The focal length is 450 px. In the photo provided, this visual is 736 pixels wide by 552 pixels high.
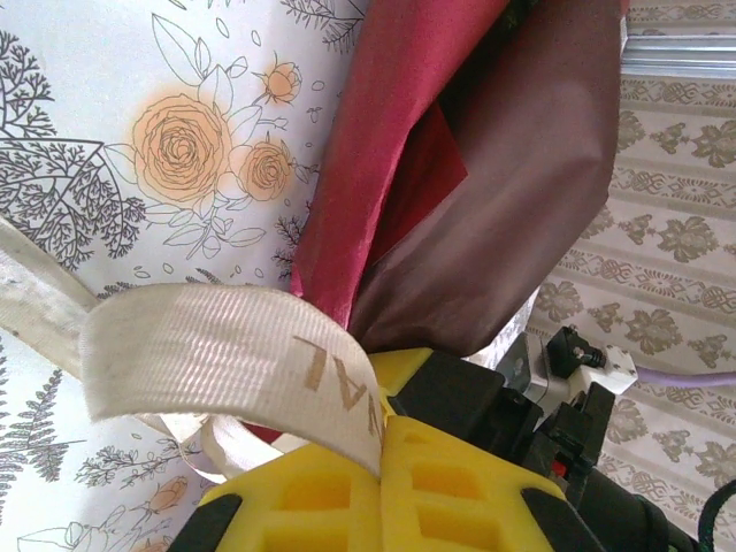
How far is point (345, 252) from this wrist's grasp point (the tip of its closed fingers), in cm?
10.3

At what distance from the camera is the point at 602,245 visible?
0.699m

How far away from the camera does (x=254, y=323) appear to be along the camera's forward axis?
6.8 cm

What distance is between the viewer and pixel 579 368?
225 millimetres

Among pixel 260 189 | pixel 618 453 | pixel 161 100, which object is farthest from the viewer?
pixel 618 453

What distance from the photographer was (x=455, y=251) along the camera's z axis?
0.204 metres

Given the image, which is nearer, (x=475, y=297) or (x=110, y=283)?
(x=110, y=283)

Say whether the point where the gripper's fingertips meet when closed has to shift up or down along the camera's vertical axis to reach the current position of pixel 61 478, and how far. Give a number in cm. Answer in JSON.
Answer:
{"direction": "down", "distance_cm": 4.3}

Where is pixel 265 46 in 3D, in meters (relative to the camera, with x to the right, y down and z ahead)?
(-0.044, -0.095, 0.183)

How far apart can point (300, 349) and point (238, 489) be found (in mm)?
22

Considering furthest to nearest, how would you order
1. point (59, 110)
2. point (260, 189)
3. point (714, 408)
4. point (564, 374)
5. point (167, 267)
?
point (714, 408)
point (564, 374)
point (260, 189)
point (167, 267)
point (59, 110)

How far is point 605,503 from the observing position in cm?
16.6

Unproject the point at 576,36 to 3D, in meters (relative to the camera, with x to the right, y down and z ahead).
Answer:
(0.090, -0.105, 0.194)

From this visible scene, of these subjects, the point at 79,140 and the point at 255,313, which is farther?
the point at 79,140

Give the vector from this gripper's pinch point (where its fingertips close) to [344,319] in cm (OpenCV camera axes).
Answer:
(-1.3, -1.7, 9.4)

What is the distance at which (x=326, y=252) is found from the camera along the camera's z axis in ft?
0.633

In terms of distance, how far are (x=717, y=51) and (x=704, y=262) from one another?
29.7 cm

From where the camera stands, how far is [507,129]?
194 millimetres

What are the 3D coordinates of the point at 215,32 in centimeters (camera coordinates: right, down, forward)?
(-5.8, -9.1, 16.5)

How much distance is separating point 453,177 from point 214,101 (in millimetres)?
97

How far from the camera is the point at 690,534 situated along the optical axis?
23.64 inches

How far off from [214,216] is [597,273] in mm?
660

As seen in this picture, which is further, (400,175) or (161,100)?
(400,175)

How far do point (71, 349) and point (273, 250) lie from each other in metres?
0.094

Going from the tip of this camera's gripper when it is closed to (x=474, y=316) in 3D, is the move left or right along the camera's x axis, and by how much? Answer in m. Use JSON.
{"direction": "right", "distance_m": 0.048}

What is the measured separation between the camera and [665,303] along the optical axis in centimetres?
64.5

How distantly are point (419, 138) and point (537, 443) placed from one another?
0.125m
